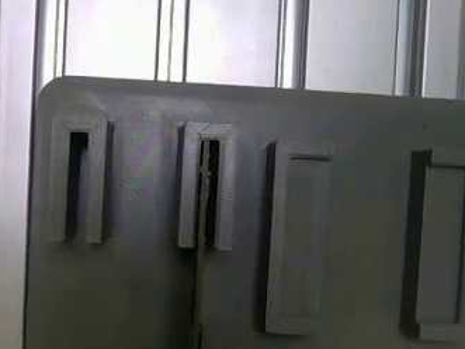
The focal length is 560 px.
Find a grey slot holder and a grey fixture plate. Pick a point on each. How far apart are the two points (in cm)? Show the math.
Grey slot holder: pixel (444, 224), depth ≈ 17.0 cm
Grey fixture plate: pixel (323, 306), depth ≈ 17.6 cm
Difference across the image ≈ 4.4 cm
Depth difference = 17.6 − 17.0 = 0.6 cm
Total distance = √(difference across the image² + depth difference²) = √(4.4² + 0.6²) = 4.4 cm
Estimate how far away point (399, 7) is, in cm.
18.5
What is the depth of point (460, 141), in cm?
17.6
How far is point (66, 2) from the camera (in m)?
0.180
